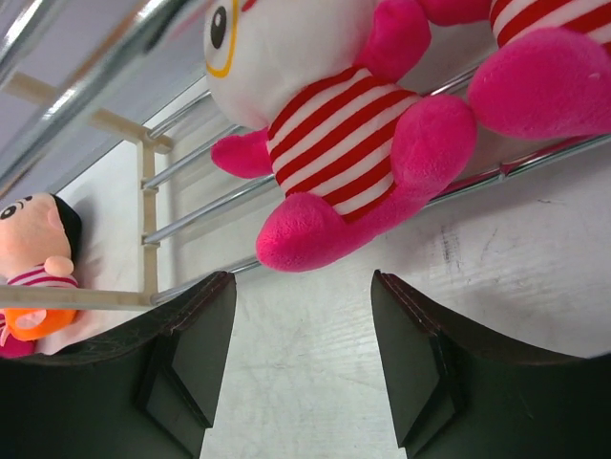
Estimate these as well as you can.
- From the camera's view, is it untrue that the shelved pink doll at [359, 150] is not to the left of the pink-striped doll at [541, 88]?
- yes
- If the gripper was sweeping rightward in the camera view to line up with the pink-striped doll at [541, 88] and stopped now, which describes its error, overshot or stopped short?
- stopped short
